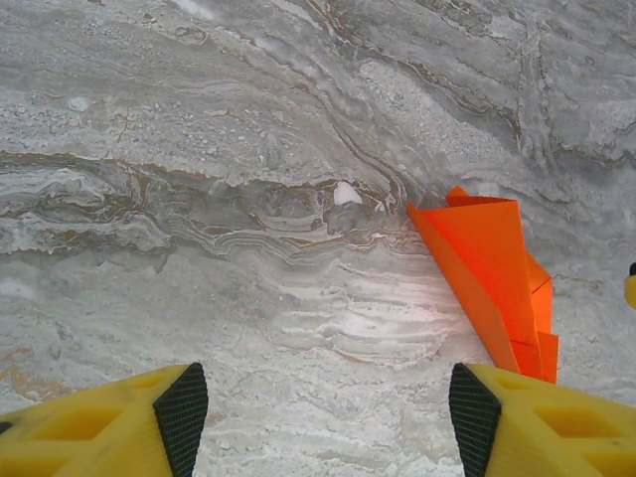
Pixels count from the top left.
The longest visible dimension of the plane is 14.8 cm.
The distance from the white fleck at x=347, y=194 to the plane at x=492, y=262 is 10.8 cm.
Relative to the camera, the plane sits at a depth of 25.2 cm.
